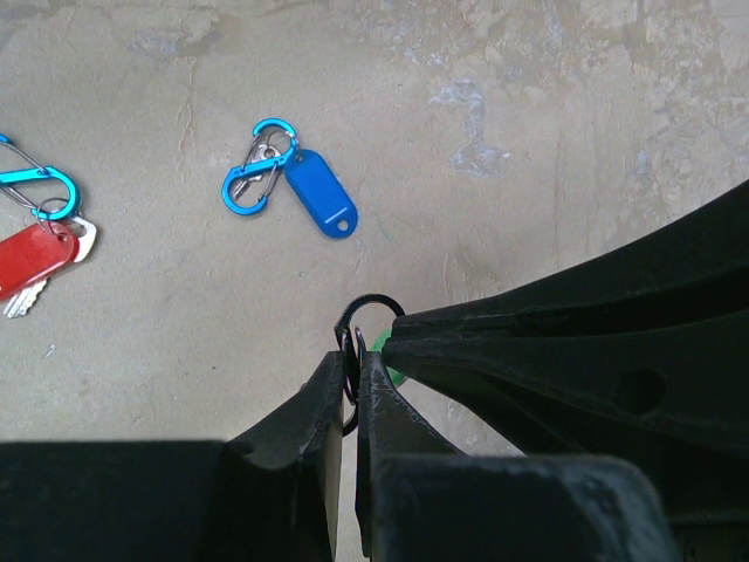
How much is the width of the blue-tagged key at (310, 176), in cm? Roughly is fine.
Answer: Roughly 2 cm.
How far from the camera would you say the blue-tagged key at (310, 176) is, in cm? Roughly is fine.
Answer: Estimated at 23 cm.
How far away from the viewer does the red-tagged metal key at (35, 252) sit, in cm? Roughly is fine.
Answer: 20 cm, roughly.
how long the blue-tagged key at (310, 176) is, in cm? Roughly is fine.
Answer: 5 cm, roughly.
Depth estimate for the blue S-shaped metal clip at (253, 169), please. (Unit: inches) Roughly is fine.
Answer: Approximately 9 in.
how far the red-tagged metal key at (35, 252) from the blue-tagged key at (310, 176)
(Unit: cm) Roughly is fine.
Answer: Looks like 13 cm.
